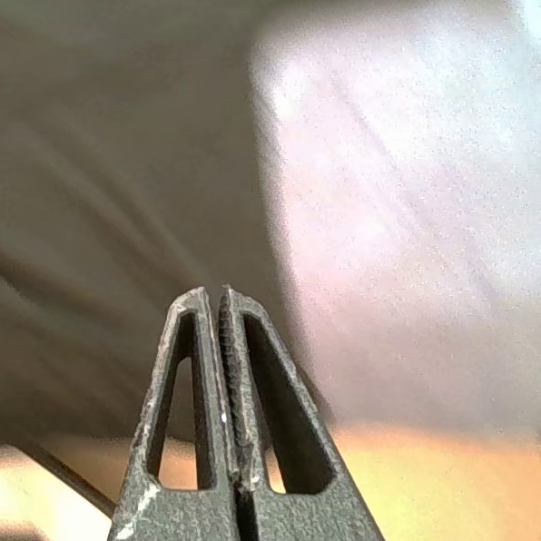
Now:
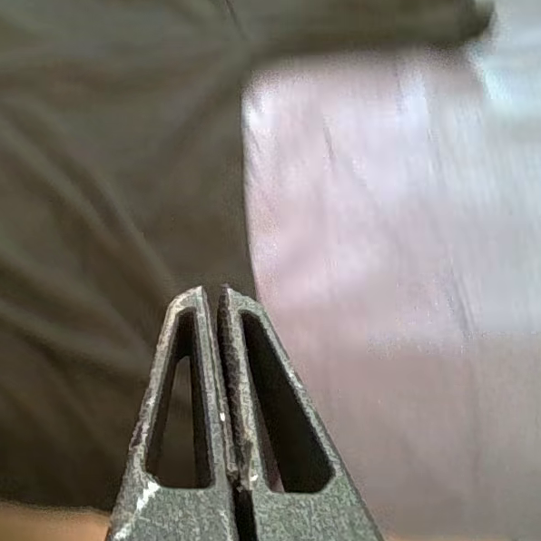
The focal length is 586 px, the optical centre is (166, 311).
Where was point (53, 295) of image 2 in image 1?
[99, 295]
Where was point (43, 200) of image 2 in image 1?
[76, 203]
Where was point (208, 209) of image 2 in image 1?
[229, 192]
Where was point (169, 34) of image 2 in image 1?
out of view
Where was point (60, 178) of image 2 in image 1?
[88, 180]
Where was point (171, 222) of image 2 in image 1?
[195, 211]
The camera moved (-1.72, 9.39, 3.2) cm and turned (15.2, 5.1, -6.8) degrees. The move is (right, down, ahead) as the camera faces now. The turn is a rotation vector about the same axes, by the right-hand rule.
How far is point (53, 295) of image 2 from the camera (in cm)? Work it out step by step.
Same point in image 1: (99, 295)
Lens distortion: small
Without the rotation = (99, 295) rotated by (-15.2, -5.1, 6.8) degrees = (36, 442)
Parallax in y = 442 - 295 = 147 px
Pixels from centre = 442 - 311 = 131 px
Depth = (focal length * move down - pixels from centre * move ahead) / parallax = (586 * 9.39 - 131 * 3.2) / 147 = (5502.54 - 419.2) / 147 = 5083.34 / 147 = 34.6 cm
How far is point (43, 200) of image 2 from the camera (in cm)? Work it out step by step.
Same point in image 1: (76, 203)
Lens distortion: small
Without the rotation = (76, 203) rotated by (-15.2, -5.1, 6.8) degrees = (28, 346)
Parallax in y = 346 - 200 = 146 px
Pixels from centre = 346 - 311 = 35 px
Depth = (focal length * move down - pixels from centre * move ahead) / parallax = (586 * 9.39 - 35 * 3.2) / 146 = (5502.54 - 112) / 146 = 5390.54 / 146 = 36.9 cm
